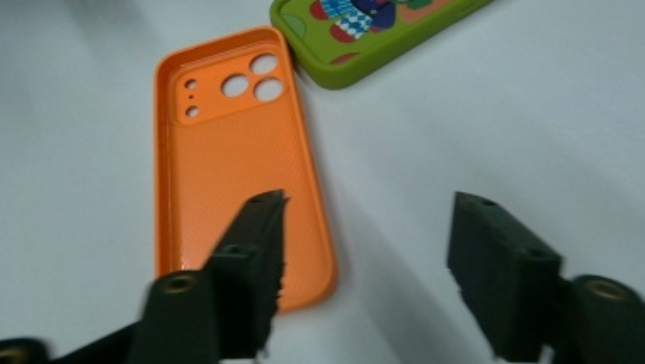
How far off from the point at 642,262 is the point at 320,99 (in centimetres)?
15.5

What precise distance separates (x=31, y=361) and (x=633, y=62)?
23.7cm

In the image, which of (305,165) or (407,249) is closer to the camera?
(407,249)

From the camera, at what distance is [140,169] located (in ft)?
0.661

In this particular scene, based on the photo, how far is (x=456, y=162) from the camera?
6.52 inches

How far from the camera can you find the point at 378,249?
0.508ft

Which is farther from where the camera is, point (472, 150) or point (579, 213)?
point (472, 150)

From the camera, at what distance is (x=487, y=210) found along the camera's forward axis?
0.084 metres

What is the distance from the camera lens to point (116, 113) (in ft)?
0.739

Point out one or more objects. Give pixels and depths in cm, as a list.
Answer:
- green case [380, 19]: 20.0 cm
- orange case [227, 165]: 18.7 cm

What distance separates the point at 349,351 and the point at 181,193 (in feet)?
0.360

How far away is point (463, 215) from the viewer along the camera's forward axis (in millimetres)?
89

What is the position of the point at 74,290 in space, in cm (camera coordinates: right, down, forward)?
(-11.8, 5.1, 17.6)

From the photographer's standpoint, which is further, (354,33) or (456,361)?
(354,33)

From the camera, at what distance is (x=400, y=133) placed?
0.178 m

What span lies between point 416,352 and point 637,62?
16.9 centimetres

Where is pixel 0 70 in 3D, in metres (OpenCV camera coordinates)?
(-0.228, -0.079, 0.268)

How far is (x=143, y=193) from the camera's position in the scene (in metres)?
0.193
